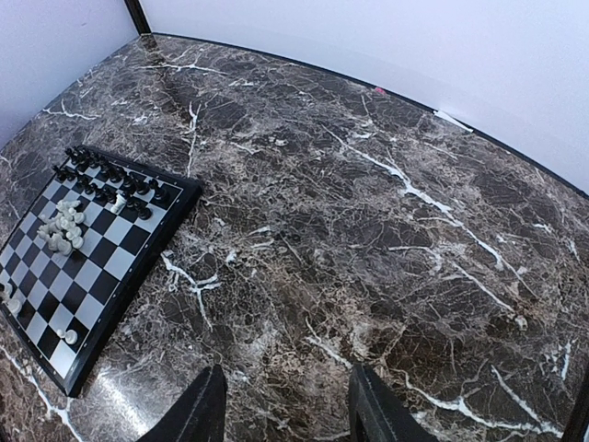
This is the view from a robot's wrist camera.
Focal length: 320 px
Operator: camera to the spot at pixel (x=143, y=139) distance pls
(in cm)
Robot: About 44.5 centimeters from the camera.
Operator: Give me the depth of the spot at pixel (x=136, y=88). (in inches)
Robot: Estimated at 21.3 inches.
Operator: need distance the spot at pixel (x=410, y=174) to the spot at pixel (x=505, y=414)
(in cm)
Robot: Straight line: 27.5 centimeters.
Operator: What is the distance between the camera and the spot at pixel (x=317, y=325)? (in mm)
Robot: About 271 millimeters.
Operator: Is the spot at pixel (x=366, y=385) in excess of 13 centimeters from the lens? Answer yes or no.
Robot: no
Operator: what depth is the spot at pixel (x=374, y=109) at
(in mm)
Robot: Close to 411 millimeters.
